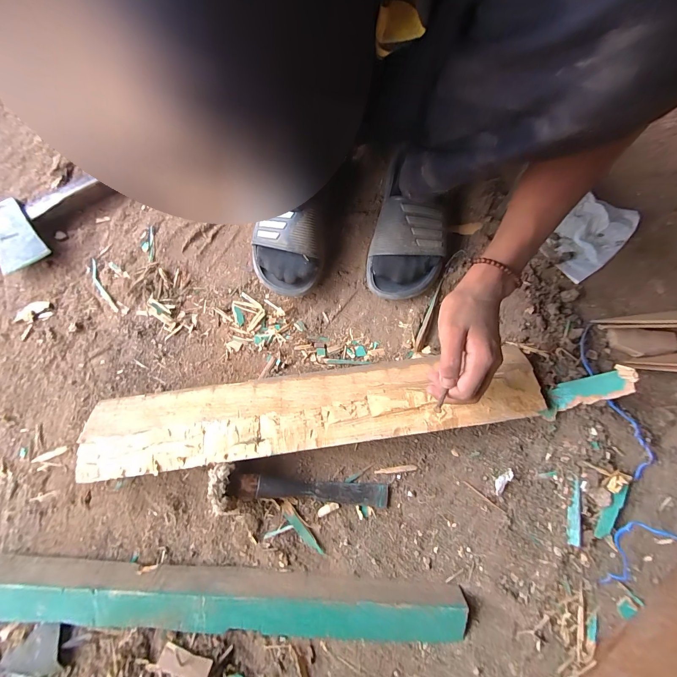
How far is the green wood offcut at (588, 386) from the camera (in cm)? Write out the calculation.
Edge pixels: (549, 402), (638, 375)
True size: about 10.9 cm
Size in the image = sqrt((638 - 549)^2 + (402 - 375)^2) = 93 px
Focal length: about 310 px
Depth = focal length * true size / size in the image = 310 * 10.9 / 93 = 36.3 cm
